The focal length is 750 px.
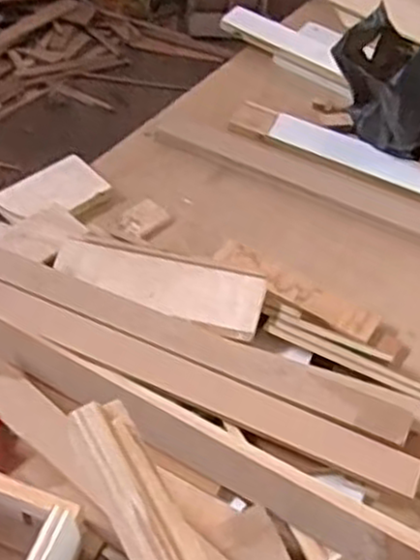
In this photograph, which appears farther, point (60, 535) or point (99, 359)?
point (99, 359)

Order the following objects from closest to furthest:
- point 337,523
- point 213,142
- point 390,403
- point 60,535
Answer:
1. point 60,535
2. point 337,523
3. point 390,403
4. point 213,142

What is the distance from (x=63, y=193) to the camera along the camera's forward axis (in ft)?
3.576

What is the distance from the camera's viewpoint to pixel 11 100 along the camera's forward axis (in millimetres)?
2443

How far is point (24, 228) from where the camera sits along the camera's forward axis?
102.4cm

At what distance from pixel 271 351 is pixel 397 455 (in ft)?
0.650

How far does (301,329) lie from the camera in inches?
36.42

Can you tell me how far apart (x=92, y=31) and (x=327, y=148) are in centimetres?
170.2

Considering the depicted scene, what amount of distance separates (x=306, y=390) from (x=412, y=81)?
479 millimetres

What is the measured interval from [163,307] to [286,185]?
1.052 ft

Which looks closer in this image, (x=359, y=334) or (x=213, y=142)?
(x=359, y=334)

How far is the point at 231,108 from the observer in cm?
123.3

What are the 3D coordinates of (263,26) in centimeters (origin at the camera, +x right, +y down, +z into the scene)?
(9.5, -45.0, 136.6)

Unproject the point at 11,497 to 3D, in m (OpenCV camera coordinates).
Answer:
(-0.195, 0.213, 0.721)

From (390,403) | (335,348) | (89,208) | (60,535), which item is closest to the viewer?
(60,535)

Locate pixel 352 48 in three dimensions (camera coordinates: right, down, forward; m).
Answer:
(0.206, -0.334, 1.112)

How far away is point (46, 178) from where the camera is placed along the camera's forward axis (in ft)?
3.677

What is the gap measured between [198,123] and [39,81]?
142.7cm

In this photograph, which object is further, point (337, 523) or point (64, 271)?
point (64, 271)

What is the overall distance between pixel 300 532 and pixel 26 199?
614mm

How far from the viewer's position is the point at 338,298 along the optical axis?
989mm

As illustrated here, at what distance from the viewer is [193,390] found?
2.808ft

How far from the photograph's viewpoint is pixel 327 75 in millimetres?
1285
